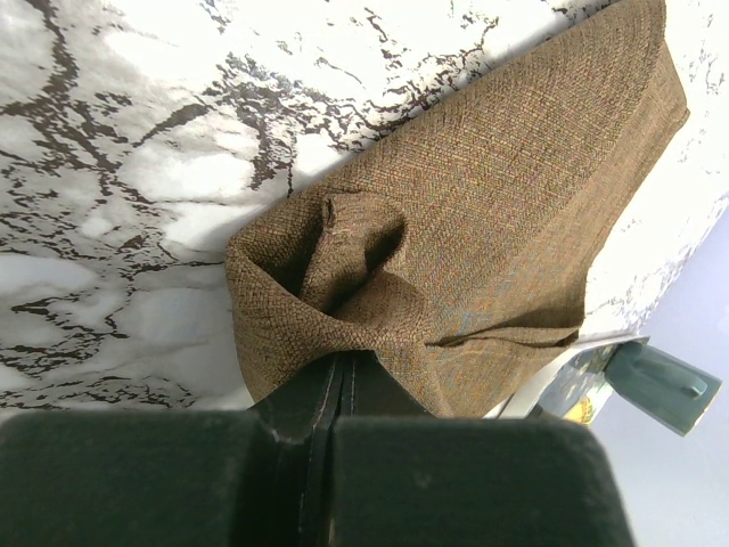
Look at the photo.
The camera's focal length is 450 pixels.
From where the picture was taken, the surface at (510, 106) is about 136 mm away.
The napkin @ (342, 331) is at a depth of 113 mm.
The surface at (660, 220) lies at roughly 394 mm from the camera.
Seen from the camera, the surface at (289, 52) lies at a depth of 93 mm.
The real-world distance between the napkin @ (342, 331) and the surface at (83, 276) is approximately 58 mm.
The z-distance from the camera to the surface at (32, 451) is 32 mm.
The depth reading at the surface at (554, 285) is 271 mm.
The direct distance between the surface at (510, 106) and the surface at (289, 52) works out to 74 mm.
